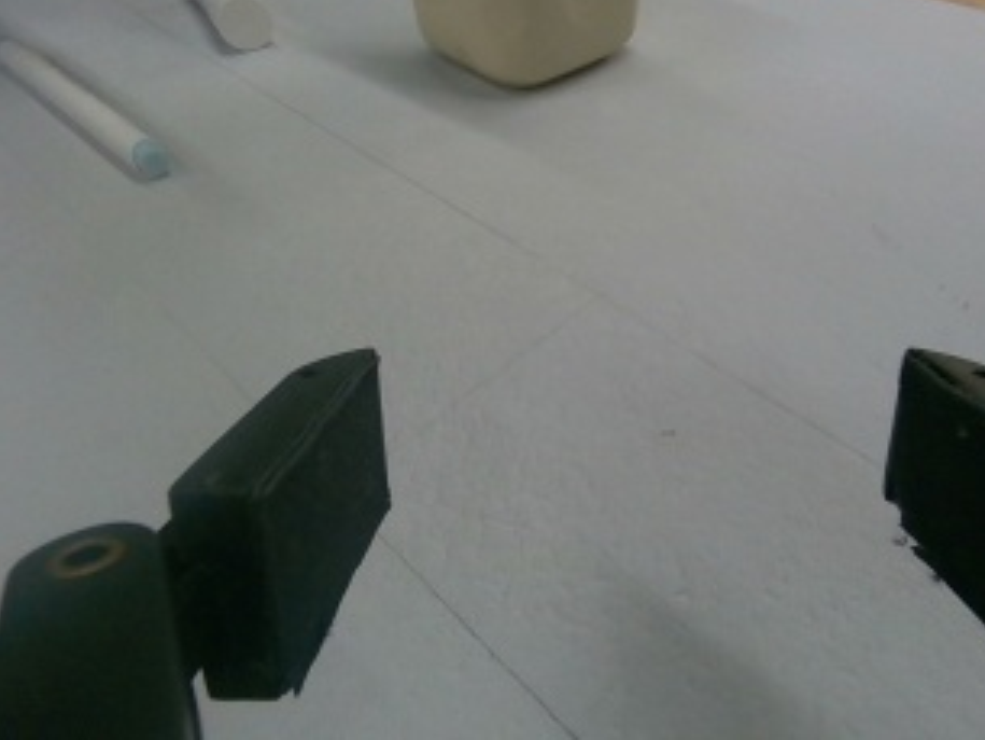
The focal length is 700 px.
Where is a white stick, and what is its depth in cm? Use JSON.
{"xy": [72, 111], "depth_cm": 27.4}
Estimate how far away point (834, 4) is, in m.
0.362
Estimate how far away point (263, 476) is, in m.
0.066
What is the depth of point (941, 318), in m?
0.202
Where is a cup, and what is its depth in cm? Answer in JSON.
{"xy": [528, 14], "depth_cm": 26.7}
